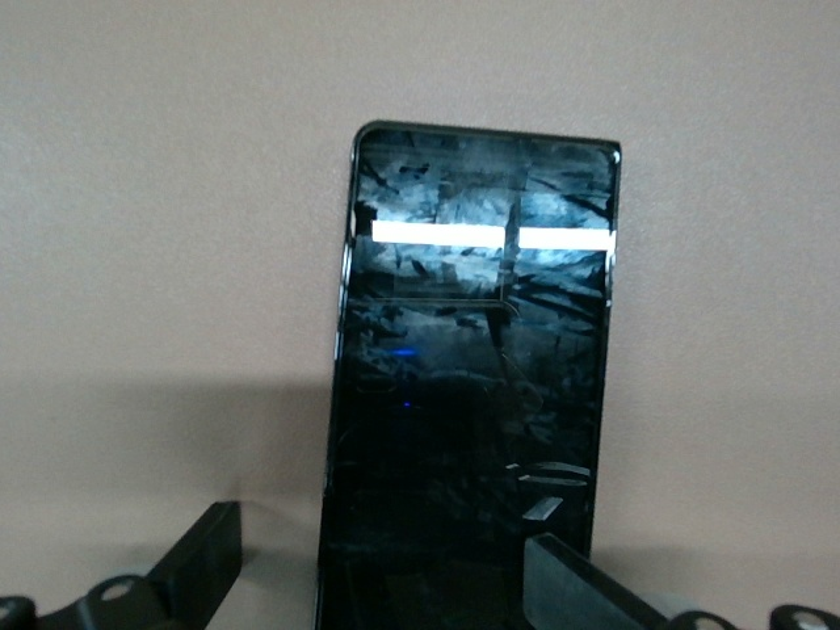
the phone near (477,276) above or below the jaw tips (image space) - above
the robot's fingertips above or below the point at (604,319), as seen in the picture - below
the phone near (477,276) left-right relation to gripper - right
